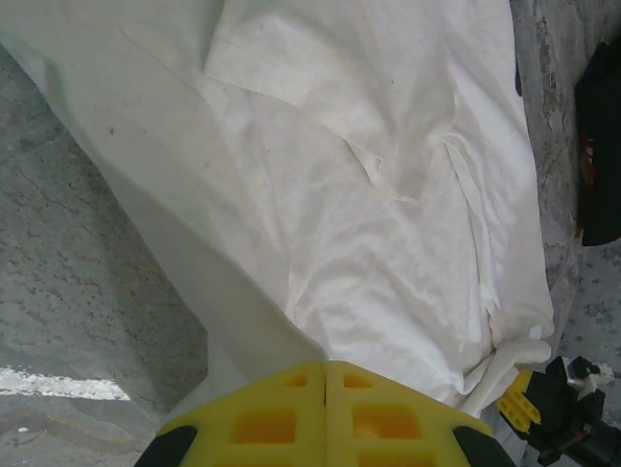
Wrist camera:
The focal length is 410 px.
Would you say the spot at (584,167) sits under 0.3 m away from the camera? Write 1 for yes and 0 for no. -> 0
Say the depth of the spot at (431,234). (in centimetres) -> 34 cm.
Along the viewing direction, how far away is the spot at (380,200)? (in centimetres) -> 28 cm.
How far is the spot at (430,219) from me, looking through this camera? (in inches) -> 13 in.
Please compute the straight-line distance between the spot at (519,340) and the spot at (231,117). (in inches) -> 18 in.
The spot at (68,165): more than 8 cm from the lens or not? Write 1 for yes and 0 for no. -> 1
